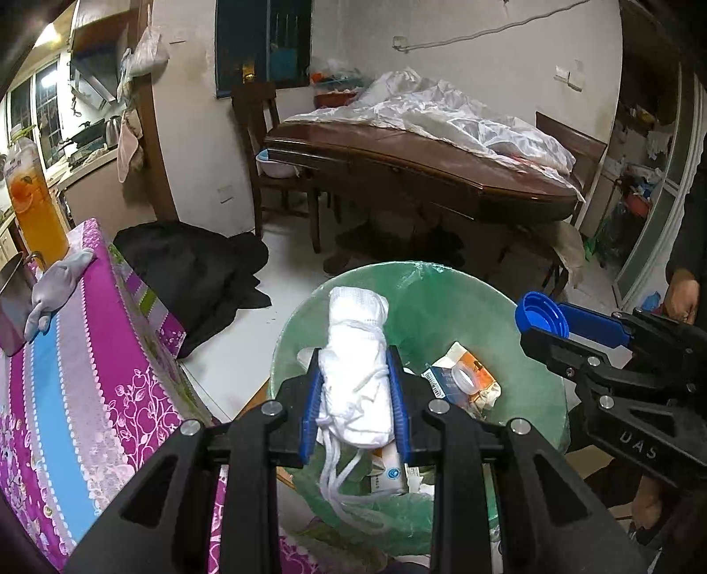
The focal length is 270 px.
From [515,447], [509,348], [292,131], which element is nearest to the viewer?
[515,447]

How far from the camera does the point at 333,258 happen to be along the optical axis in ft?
4.468

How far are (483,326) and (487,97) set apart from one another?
5.088 feet

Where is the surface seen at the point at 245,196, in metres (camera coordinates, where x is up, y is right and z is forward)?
(0.593, -0.690, 1.516)

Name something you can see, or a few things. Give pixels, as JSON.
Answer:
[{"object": "grey cloth", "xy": [58, 283]}]

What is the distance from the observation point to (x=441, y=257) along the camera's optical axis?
47.01 inches

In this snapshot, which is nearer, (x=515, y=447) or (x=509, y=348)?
(x=515, y=447)

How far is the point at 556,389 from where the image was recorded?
174 millimetres

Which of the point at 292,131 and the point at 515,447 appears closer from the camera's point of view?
the point at 515,447

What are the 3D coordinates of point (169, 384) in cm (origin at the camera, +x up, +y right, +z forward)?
(-8.6, -17.3, 19.6)

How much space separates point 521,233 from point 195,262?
1500mm

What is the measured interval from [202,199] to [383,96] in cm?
117.5

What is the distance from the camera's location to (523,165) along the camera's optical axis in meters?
0.522

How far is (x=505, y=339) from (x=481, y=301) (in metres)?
0.048

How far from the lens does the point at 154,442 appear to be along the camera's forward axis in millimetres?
127

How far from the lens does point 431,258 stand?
1162 millimetres

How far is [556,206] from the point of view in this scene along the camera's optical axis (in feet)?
1.584

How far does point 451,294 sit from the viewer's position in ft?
0.922
